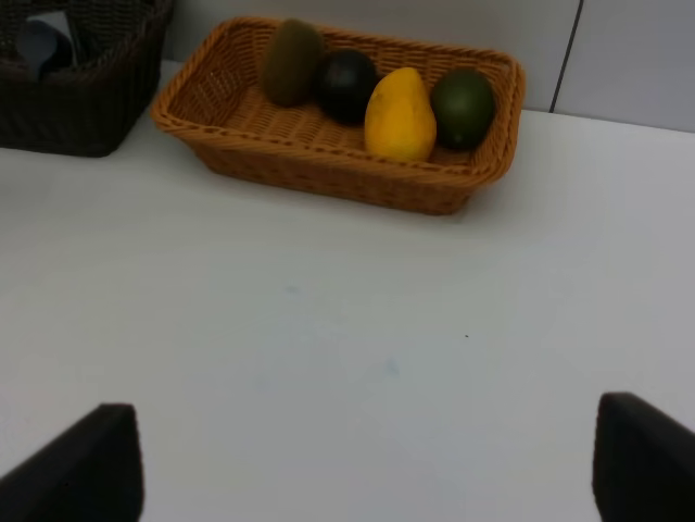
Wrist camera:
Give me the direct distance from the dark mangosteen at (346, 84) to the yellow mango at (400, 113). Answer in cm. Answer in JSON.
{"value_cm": 7.3}
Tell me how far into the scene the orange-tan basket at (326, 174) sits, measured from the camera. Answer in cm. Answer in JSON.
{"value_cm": 55.1}
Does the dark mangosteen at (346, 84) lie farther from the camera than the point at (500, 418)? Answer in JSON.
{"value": true}
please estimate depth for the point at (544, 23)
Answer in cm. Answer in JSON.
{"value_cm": 62.8}
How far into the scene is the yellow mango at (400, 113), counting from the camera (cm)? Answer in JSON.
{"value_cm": 55.9}
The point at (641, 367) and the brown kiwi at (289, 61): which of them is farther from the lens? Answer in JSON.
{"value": "brown kiwi at (289, 61)"}
